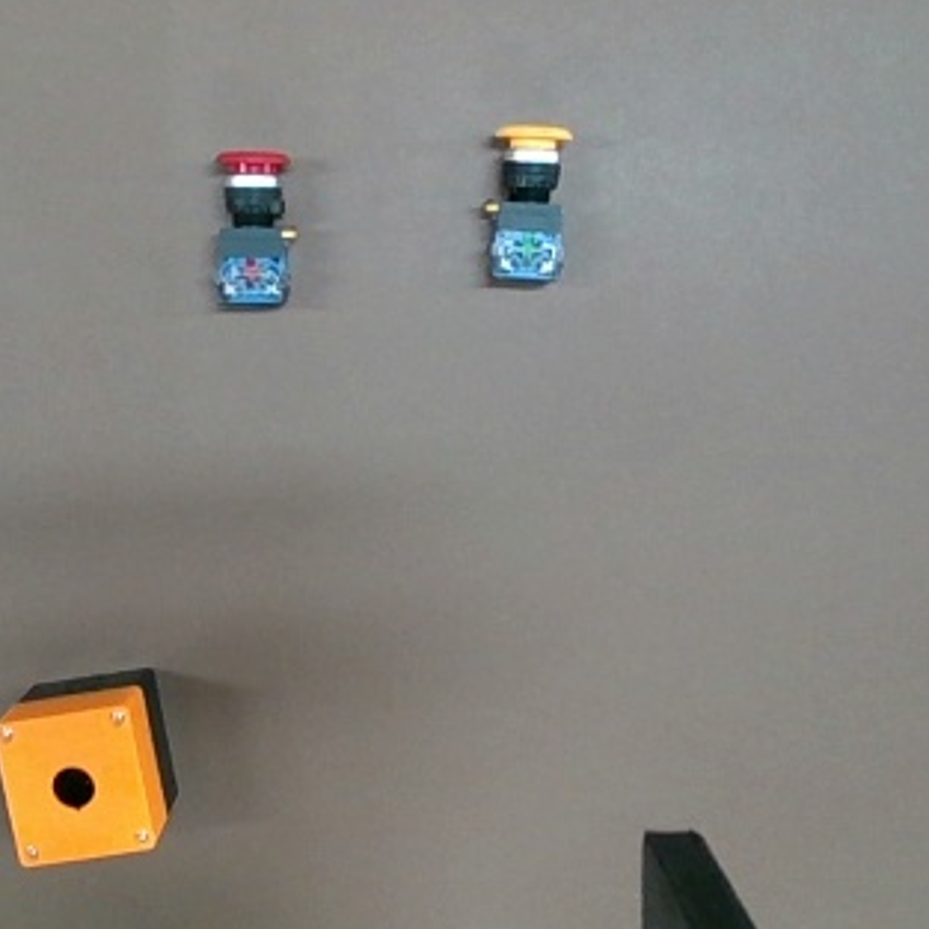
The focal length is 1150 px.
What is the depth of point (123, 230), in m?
0.610
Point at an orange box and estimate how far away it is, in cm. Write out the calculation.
Location: (81, 746)
Edges: (1, 781), (168, 756)
Apparent size = sqrt((168 - 1)^2 + (781 - 756)^2) = 169 px
Physical size ≈ 8.6 cm
Distance from the camera = focal length * physical size / apparent size = 1150 * 8.6 / 169 = 58.5 cm
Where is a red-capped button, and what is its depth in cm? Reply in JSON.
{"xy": [244, 164], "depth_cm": 58.0}
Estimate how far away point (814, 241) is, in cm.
60.5
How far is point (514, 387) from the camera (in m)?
0.618
